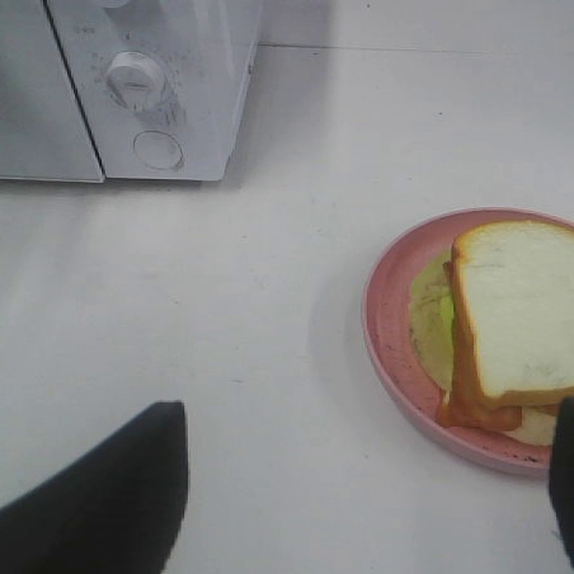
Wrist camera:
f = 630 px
How far should I advance the hand so its fingertips are level with the round pink plate at column 386, row 333?
(1) 28.2 cm
(2) 3.2 cm
(3) 6.6 cm
(4) 13.6 cm
(1) 28.2 cm
depth from camera for the sandwich at column 542, row 319
(1) 25.2 cm
(2) 10.9 cm
(3) 38.5 cm
(4) 16.5 cm
(3) 38.5 cm
Is the tool tip left of the round pink plate at column 386, row 333?
(1) No
(2) Yes
(2) Yes
Give me the side offset to the sandwich at column 542, row 319, measured from the fingertips.
(1) left: 11.0 cm
(2) right: 11.0 cm
(2) right: 11.0 cm
